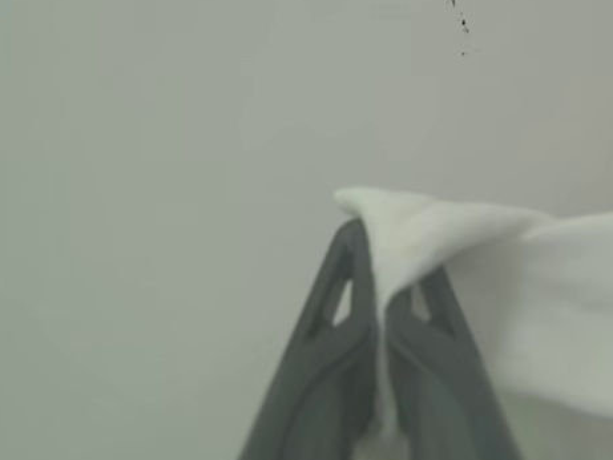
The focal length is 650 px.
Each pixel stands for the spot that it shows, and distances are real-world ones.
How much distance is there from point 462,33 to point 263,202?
0.179 metres

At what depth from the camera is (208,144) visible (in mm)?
444

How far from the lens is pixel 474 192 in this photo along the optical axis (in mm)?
447

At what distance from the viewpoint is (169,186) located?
0.437 metres

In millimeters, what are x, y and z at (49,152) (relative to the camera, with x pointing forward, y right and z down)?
(431, -160, -50)

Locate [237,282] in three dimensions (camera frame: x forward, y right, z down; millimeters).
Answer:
(440, -45, 34)

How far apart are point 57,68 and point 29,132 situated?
4.5 cm

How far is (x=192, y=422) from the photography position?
1.444ft

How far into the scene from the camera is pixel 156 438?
0.438 metres

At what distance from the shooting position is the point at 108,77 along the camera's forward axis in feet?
1.445

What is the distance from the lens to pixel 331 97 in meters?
0.446

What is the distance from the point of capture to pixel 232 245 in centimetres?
44.0

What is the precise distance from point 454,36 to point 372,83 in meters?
0.065

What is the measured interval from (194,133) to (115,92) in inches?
2.24

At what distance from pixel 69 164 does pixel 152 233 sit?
0.067m

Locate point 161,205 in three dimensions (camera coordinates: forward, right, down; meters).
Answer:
(0.435, -0.092, -0.016)

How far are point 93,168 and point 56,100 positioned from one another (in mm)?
50

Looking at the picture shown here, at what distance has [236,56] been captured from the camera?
0.445 metres
